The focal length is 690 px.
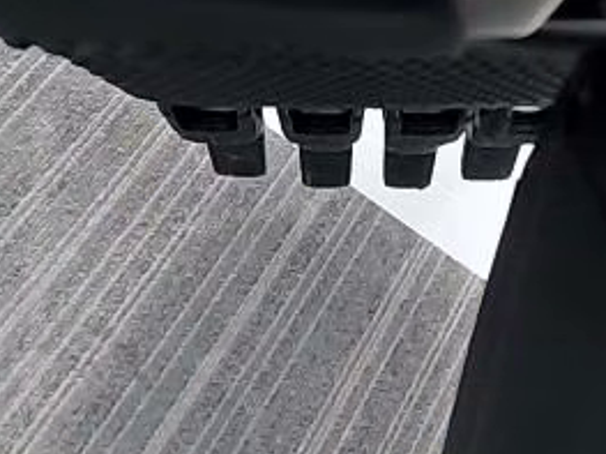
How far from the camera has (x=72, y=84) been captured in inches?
26.16

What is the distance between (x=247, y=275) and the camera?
64.5 centimetres

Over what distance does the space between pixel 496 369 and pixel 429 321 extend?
0.634 meters

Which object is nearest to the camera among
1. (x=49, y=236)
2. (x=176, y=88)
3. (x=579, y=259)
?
(x=579, y=259)

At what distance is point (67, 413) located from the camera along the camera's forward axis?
56.5 centimetres

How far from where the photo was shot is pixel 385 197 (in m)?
0.691

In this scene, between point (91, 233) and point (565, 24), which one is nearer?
point (565, 24)

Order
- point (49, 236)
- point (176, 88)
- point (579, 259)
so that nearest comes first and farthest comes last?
point (579, 259)
point (176, 88)
point (49, 236)

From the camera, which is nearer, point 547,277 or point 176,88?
point 547,277

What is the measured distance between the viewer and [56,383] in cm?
57.1

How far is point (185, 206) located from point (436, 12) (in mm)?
609

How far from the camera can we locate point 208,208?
0.658 m

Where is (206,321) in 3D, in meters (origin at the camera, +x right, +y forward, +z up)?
(-0.086, 0.620, -0.085)

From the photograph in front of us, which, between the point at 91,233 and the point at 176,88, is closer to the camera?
the point at 176,88

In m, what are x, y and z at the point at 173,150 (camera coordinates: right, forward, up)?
(-0.119, 0.668, 0.070)

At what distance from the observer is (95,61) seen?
0.073 m

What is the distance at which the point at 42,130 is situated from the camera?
25.27 inches

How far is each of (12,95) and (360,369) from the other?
397 mm

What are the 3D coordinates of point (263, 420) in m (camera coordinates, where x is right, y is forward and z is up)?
(-0.035, 0.602, -0.171)

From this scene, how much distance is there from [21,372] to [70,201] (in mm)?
152

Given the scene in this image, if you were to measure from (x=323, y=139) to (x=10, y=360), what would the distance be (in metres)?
0.527

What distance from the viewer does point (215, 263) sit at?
2.103 ft

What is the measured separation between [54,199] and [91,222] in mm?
36
